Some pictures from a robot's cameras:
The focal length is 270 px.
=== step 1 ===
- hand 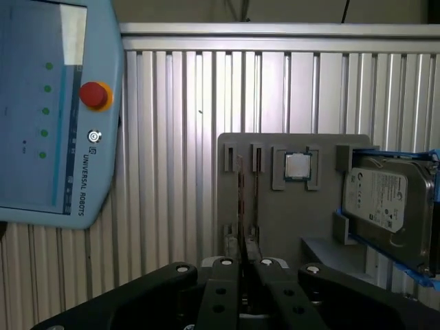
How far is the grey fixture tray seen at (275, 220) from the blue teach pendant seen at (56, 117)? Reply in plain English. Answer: 31.3cm or so.
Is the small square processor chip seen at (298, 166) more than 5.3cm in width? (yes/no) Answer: No
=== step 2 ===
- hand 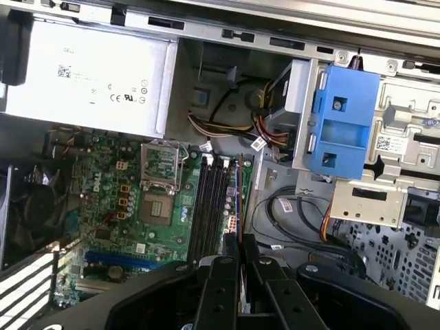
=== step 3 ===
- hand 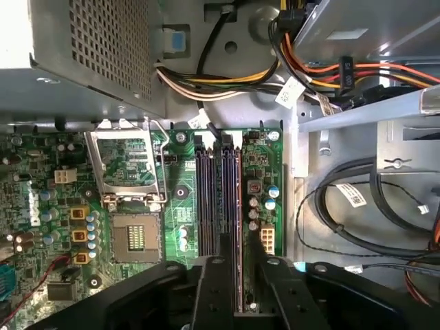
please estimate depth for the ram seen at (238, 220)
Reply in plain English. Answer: I'd estimate 20.3cm.
